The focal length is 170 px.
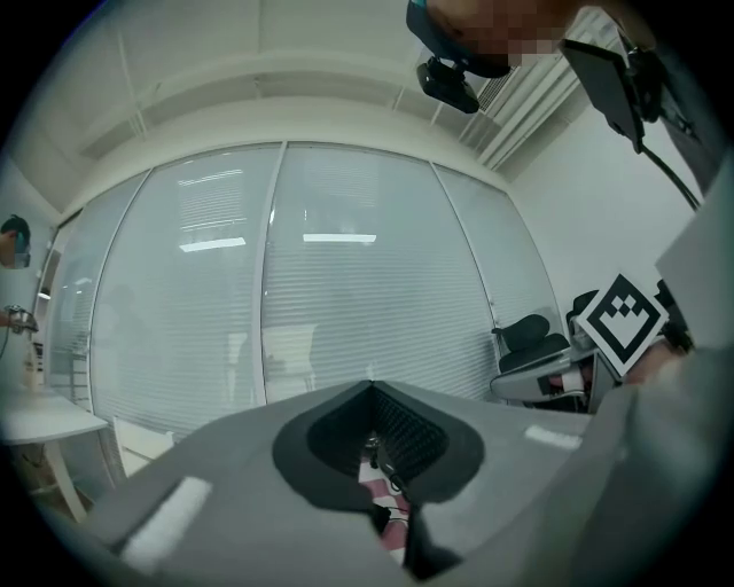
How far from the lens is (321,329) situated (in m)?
0.595

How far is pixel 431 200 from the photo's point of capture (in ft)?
3.145

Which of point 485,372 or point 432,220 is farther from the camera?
point 432,220

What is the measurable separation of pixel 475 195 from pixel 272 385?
1729 millimetres

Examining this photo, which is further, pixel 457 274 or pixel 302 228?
pixel 457 274

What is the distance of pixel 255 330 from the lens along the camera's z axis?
523 millimetres

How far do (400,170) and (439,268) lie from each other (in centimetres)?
72.5

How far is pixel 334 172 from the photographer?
0.836 metres

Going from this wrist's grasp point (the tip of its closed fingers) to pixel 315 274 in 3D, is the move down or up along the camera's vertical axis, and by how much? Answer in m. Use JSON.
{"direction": "up", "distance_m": 0.130}

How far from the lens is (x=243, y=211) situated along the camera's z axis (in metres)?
0.640

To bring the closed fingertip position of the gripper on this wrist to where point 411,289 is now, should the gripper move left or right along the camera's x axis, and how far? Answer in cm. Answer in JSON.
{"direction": "right", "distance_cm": 17.9}

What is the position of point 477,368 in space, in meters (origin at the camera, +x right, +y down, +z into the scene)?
(0.524, 0.356, 0.707)

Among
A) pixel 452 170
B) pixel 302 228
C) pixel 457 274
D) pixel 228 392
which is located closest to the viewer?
pixel 228 392

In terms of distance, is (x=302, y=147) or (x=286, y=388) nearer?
(x=286, y=388)

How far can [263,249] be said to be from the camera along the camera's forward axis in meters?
0.614

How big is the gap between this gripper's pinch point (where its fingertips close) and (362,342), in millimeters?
524

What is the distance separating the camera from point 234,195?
2.137 feet

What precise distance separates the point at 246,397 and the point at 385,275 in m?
0.693

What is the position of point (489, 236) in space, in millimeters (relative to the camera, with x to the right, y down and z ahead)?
(827, -394, 1006)

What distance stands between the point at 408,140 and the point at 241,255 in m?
1.526

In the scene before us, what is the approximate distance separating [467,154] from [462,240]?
4.505 feet

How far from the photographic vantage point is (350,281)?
0.674 meters

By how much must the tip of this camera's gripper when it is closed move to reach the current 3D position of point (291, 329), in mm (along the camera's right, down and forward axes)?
(-273, 70, 457)

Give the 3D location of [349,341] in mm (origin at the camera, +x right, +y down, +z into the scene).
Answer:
(-67, 169, 608)

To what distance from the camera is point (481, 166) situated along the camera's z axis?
4.529 ft

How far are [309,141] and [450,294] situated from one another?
1268 mm

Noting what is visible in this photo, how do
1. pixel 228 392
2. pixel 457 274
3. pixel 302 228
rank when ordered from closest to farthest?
1. pixel 228 392
2. pixel 302 228
3. pixel 457 274
